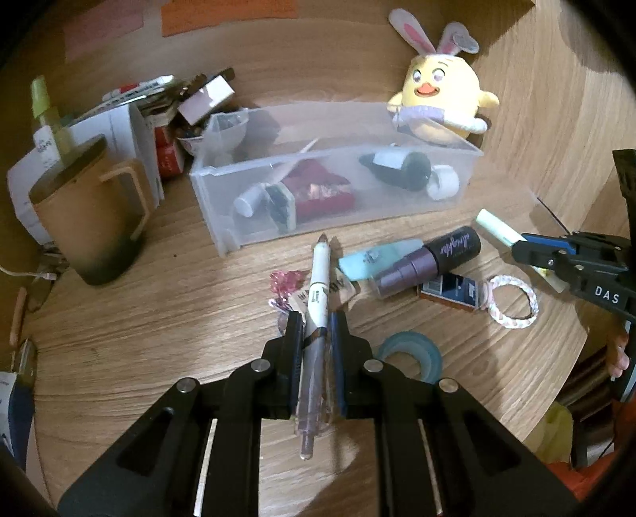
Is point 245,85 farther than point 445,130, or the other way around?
point 245,85

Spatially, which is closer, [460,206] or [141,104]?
[141,104]

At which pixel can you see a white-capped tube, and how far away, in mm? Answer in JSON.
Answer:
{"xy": [254, 199], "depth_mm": 165}

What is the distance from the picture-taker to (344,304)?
163mm

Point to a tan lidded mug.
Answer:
(88, 223)

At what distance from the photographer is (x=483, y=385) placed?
118mm

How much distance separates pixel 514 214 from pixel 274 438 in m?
0.355

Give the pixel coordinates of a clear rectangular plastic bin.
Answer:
[457,187]

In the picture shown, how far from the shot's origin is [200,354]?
135mm

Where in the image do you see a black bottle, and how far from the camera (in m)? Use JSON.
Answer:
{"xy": [402, 169], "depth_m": 0.182}

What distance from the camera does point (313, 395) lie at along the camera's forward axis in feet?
0.297

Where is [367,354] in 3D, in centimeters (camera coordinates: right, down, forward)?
(1.9, 3.7, 8.6)

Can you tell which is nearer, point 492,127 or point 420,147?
point 420,147

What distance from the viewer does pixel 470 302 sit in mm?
154

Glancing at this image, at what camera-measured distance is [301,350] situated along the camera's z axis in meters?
0.097

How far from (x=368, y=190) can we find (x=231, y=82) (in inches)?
11.80

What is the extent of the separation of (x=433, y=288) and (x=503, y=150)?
0.376 metres

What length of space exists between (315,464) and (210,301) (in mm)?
128

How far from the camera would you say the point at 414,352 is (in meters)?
0.130

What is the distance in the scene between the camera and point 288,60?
0.299 m

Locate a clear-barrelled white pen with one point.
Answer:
(318, 290)

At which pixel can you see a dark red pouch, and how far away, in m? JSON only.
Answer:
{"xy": [322, 195], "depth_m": 0.182}

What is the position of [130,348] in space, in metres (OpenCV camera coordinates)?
(-0.137, 0.067, 0.131)
